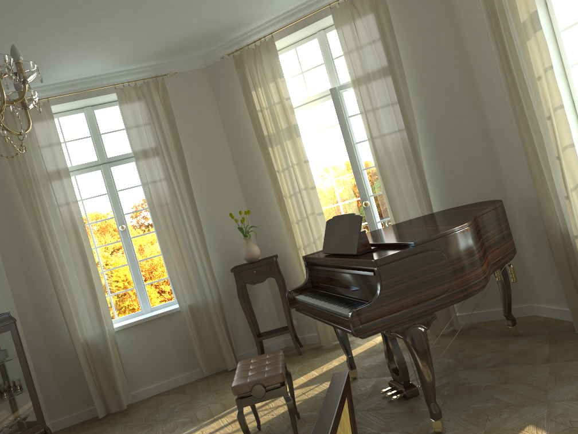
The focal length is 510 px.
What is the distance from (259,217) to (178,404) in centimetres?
223

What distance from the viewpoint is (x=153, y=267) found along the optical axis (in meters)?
6.09

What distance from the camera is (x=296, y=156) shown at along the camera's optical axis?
5.52 metres

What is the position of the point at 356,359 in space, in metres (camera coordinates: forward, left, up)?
(4.95, -0.66, -1.39)

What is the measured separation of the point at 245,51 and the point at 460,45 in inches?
88.3

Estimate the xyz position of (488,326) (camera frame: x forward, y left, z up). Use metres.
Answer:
(4.81, -1.88, -1.04)

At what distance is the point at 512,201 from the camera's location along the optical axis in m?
4.65

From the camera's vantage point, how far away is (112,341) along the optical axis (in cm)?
545

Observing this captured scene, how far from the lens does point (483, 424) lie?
311cm

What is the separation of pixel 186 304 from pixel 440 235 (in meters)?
3.41

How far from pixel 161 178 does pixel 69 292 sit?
156 cm

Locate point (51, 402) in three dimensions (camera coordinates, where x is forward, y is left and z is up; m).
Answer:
(5.43, 2.54, -1.98)

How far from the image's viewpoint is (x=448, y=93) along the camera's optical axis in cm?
484

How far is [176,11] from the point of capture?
463 cm

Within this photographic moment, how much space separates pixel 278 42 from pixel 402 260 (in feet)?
11.5

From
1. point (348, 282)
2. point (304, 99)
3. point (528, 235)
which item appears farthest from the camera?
point (304, 99)

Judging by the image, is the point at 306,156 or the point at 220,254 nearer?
the point at 306,156

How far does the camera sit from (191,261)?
572 centimetres

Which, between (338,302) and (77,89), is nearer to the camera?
(338,302)

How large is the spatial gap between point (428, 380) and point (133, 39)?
13.4 feet

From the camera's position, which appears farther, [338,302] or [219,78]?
[219,78]

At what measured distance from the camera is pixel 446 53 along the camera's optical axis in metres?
4.80

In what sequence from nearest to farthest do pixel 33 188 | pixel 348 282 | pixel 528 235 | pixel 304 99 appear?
pixel 348 282 → pixel 528 235 → pixel 33 188 → pixel 304 99
